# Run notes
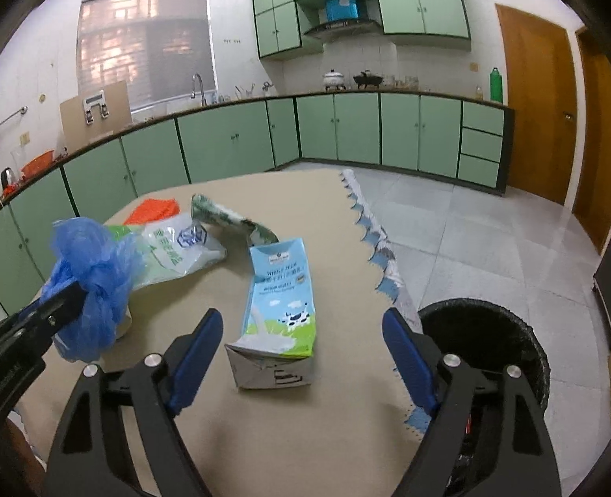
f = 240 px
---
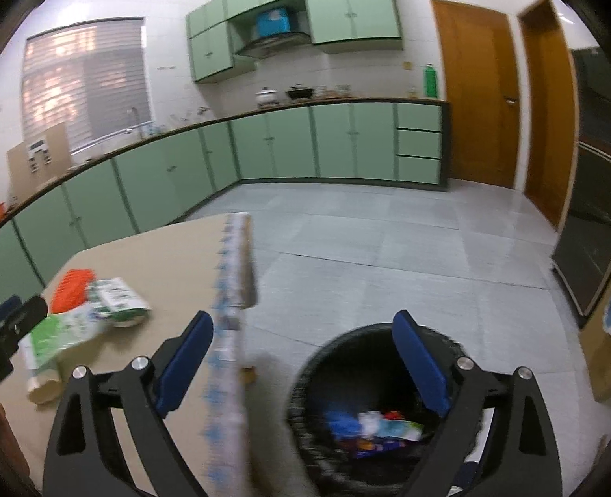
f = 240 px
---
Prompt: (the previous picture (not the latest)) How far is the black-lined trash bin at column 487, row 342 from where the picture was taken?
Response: 38.0 cm

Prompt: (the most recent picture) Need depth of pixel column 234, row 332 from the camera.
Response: 22.3 cm

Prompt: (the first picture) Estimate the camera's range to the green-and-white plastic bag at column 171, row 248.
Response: 20.6 cm

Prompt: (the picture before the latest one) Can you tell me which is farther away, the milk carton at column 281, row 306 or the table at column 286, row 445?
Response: The milk carton

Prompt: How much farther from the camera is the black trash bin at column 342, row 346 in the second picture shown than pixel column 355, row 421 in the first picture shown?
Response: 32.9 cm

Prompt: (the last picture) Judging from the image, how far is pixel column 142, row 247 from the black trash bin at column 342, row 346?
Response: 45.3 cm

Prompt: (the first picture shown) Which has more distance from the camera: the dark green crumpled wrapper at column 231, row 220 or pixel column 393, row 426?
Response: The dark green crumpled wrapper at column 231, row 220

